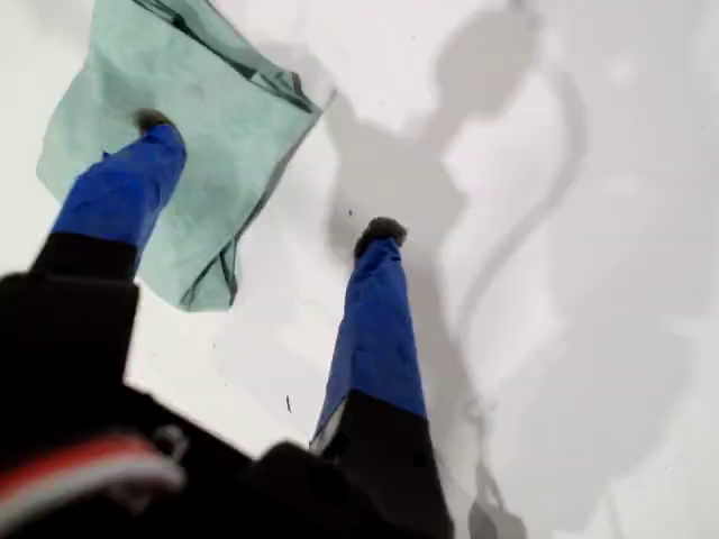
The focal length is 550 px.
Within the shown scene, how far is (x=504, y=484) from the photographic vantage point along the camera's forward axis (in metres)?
0.295

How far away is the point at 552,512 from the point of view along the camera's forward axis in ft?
0.952

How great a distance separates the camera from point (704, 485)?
0.259m

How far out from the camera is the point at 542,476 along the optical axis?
0.287 meters

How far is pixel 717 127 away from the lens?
0.199 metres

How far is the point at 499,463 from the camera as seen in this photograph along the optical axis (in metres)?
0.294

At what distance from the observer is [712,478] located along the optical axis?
257mm

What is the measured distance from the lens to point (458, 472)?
30.4cm

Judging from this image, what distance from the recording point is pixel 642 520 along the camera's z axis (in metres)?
0.275
